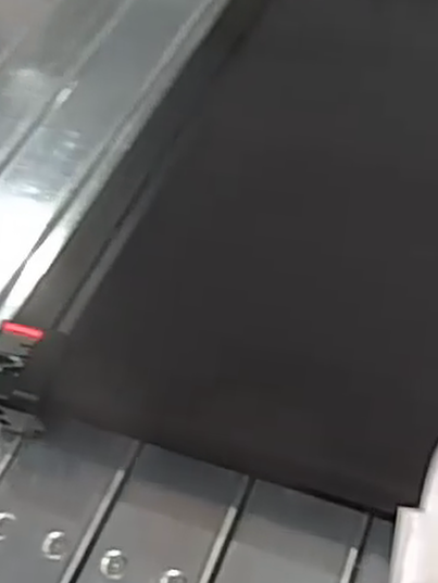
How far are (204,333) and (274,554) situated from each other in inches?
8.13

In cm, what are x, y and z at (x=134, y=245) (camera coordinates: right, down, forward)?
(-7.9, -4.2, 81.2)

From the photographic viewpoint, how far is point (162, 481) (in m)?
0.714

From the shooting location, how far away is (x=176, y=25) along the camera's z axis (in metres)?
1.218

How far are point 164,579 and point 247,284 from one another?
27.8 centimetres

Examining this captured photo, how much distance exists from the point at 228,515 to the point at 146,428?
0.107 metres

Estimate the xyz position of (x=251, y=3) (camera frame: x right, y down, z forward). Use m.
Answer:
(0.039, -0.340, 1.037)

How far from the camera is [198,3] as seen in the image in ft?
4.100

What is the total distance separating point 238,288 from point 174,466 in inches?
6.94

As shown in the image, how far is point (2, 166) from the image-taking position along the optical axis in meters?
1.047

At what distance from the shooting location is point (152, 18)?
122.7 centimetres

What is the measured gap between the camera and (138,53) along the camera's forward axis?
1.178 metres

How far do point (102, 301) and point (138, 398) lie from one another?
3.71 inches

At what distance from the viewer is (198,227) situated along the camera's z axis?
0.821 meters

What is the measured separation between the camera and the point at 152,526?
0.686 metres

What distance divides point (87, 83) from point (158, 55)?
10.4 cm

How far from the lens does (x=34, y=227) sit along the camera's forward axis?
95.7 cm

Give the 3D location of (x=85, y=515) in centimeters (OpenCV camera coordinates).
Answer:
(-10.9, 18.3, 69.7)

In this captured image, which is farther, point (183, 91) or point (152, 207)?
point (183, 91)

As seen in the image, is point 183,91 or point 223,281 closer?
point 223,281
